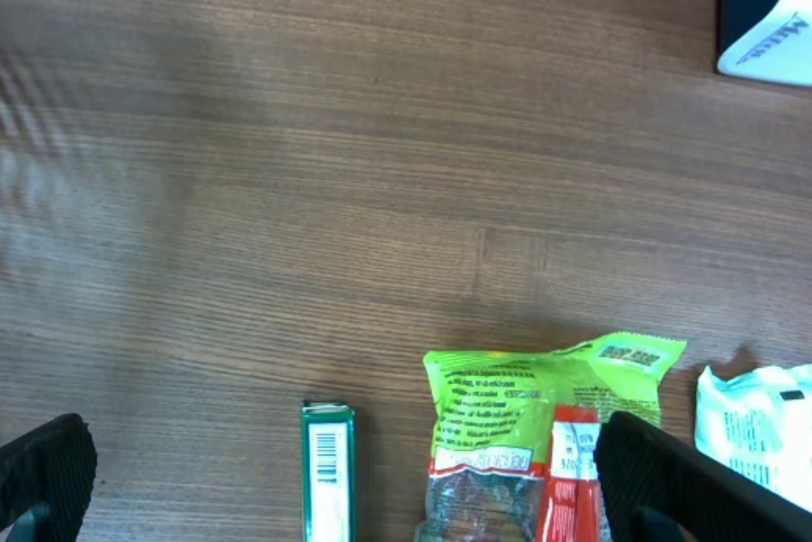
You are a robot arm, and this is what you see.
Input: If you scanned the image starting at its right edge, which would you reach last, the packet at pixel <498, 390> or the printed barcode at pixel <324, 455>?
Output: The printed barcode
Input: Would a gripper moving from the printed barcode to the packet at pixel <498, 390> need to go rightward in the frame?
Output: Yes
